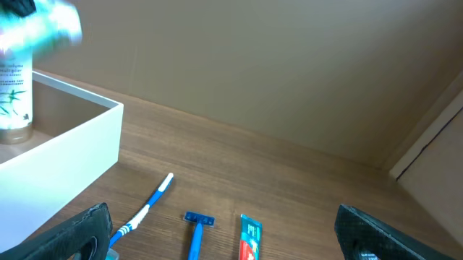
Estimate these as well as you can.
Input: Work out how far left or right the white bottle is from the claw.
Output: left 0.277 m
Input: Tell me the gap between the fingertips and the toothpaste at [251, 227].
Output: 0.255 m
Input: How far laterally do the gripper fingers have to travel to be aligned with the toothbrush at [132, 224]?
Output: left 0.114 m
Input: how much up/down does the arm need to go, in the gripper's frame, to face the white bottle straight on
Output: up 0.021 m
